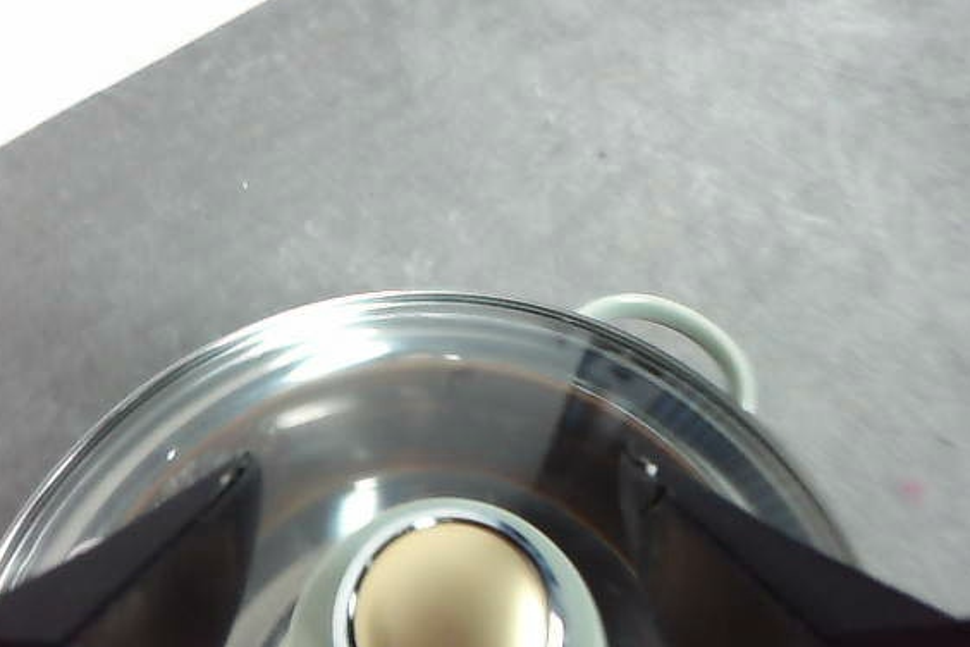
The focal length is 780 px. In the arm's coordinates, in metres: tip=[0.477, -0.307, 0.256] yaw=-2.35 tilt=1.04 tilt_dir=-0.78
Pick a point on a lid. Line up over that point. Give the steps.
Lid: at (392, 403)
Spot straight below the gripper: (441, 562)
Offset right in the picture ≈ -0.016 m
Offset up in the picture ≈ 0.082 m
Picture right, in the arm's axes = (cos(yaw), sin(yaw)) = (cos(-2.35), sin(-2.35)) = (-0.703, -0.711)
Picture up, in the arm's axes = (-sin(yaw), cos(yaw)) = (0.711, -0.703)
Move = offset right · picture right + offset up · picture up = -0.016 · (-0.703, -0.711) + 0.082 · (0.711, -0.703) = (0.070, -0.046) m
Target = tip + move = (0.477, -0.307) + (0.070, -0.046) = (0.547, -0.353) m
Distance to move = √(0.070² + (-0.046)²) = 0.084 m
Already lined up (within 0.02 m)? 0.084 ≥ 0.02, so no
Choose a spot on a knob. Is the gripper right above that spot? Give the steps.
Knob: at (449, 616)
Spot straight below the gripper: (441, 562)
Offset right in the picture ≈ 0.001 m
Offset up in the picture ≈ -0.011 m
Picture right, in the arm's axes = (cos(yaw), sin(yaw)) = (cos(-2.35), sin(-2.35)) = (-0.703, -0.711)
Picture up, in the arm's axes = (-sin(yaw), cos(yaw)) = (0.711, -0.703)
Move = offset right · picture right + offset up · picture up = 0.001 · (-0.703, -0.711) + (-0.011) · (0.711, -0.703) = (-0.009, 0.007) m
Target = tip + move = (0.477, -0.307) + (-0.009, 0.007) = (0.468, -0.300) m
Distance to move = √((-0.009)² + 0.007²) = 0.011 m
Lined up (within 0.02 m)? 0.011 < 0.02, so yes
